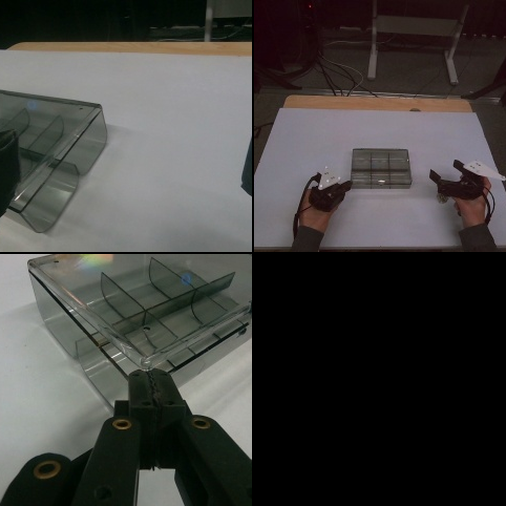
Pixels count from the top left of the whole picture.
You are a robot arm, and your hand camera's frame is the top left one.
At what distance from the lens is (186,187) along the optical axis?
0.200m

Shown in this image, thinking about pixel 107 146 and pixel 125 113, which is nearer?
pixel 107 146

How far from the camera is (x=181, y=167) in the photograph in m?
0.216

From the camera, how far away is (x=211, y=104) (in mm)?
278

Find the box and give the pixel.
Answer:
(43, 130)

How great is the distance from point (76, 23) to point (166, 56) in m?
1.210

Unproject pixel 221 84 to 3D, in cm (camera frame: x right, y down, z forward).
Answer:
(12.3, -5.4, 30.6)

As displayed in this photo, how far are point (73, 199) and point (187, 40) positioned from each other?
1945 mm

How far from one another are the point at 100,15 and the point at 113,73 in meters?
1.296

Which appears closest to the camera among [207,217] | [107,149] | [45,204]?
[207,217]

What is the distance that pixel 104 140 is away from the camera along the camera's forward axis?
24.4cm

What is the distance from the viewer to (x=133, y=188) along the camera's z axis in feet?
0.675

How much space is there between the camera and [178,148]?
234mm

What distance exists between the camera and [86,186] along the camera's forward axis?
0.703 ft

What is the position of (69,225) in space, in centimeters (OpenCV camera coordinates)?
(-4.7, 8.3, 18.7)

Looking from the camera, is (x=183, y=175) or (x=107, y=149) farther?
(x=107, y=149)

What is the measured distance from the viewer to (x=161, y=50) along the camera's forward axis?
0.459 m

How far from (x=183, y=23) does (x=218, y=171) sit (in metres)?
2.154
